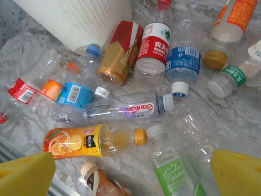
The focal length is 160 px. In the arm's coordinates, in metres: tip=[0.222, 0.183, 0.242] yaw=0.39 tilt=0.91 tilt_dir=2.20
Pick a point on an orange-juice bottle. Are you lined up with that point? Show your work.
Orange-juice bottle: at (89, 141)
Where the gripper would land if lowered vertically: (164, 165)
Offset right in the image: about -0.128 m
Offset up in the image: about 0.044 m
Image right, in the arm's axes = (cos(yaw), sin(yaw)) = (cos(0.39), sin(0.39)) = (0.925, 0.380)
Image up, in the arm's axes = (-sin(yaw), cos(yaw)) = (-0.380, 0.925)
Move = offset right * image right + offset up * image up = -0.128 * (0.925, 0.380) + 0.044 * (-0.380, 0.925) = (-0.135, -0.008) m
New position = tip + move = (0.222, 0.183) + (-0.135, -0.008) = (0.087, 0.175) m
Distance to move = sqrt((-0.135)^2 + (-0.008)^2) = 0.135 m
Lined up (within 0.02 m)? 0.135 >= 0.02, so no
